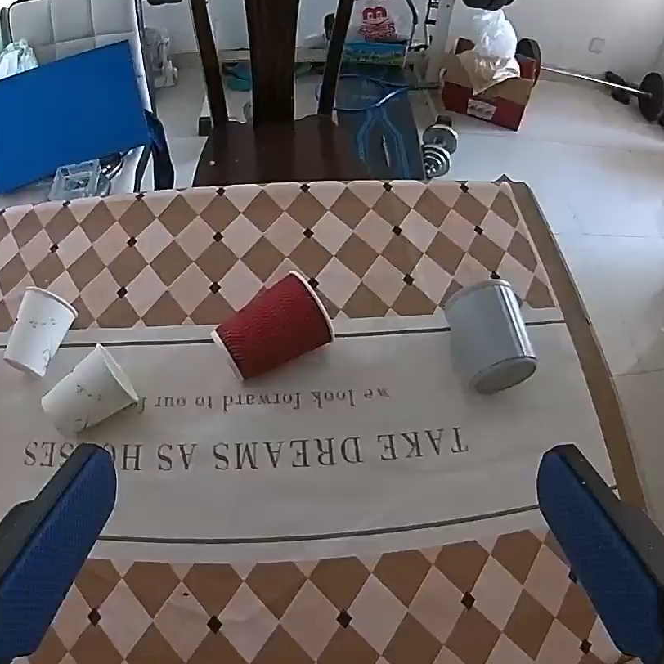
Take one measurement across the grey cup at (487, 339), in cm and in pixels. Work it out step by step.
True size ~ 11.9 cm
Endpoints: (471, 285), (503, 389)
Size in the image = sqrt((503 - 471)**2 + (389 - 285)**2) = 109 px
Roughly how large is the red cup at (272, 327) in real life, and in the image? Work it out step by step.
True size ~ 10.5 cm
Endpoints: (228, 353), (320, 301)
Size in the image = sqrt((320 - 228)**2 + (353 - 301)**2) = 106 px
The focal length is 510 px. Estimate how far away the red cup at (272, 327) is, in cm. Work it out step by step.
Depth = focal length * true size / size in the image = 510 * 10.5 / 106 = 50.5 cm
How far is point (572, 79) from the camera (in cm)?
244.2
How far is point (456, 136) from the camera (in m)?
1.84
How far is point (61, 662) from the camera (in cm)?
34.3
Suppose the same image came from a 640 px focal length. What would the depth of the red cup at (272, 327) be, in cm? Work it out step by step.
Depth = focal length * true size / size in the image = 640 * 10.5 / 106 = 63.4 cm
